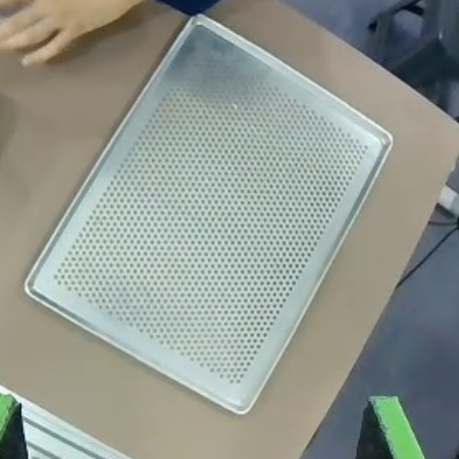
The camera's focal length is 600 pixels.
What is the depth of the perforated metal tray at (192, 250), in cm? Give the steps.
Real size ≈ 40.7 cm
Opposite edges: (132, 354), (297, 73)
Apparent size = √((297 - 132)² + (354 - 73)²) = 326 px
Distance from the camera = focal length × real size / apparent size = 600 × 40.7 / 326 = 74.9 cm
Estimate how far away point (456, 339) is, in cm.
172.9
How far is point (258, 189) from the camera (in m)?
0.73
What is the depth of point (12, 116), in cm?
69.1
